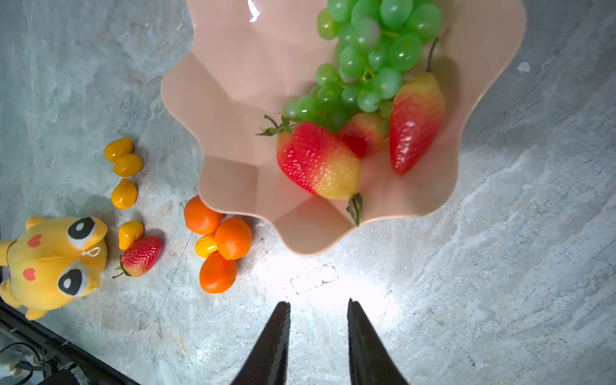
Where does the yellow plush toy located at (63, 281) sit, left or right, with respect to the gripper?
left
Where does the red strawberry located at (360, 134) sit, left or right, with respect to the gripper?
right
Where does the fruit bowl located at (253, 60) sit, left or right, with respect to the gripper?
left
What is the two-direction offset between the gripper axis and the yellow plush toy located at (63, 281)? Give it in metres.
left by 0.313, down by 0.129
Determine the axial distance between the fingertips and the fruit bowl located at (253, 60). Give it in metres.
0.182
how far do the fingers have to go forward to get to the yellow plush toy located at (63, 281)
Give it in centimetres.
13.4
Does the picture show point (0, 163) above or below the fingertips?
above
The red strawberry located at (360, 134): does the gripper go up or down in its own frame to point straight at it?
up
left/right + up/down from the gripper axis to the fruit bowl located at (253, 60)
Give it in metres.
left by 0.059, up by 0.098
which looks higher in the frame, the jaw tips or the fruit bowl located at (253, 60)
the fruit bowl located at (253, 60)
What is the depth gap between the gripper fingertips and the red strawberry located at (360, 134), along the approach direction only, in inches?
3.8
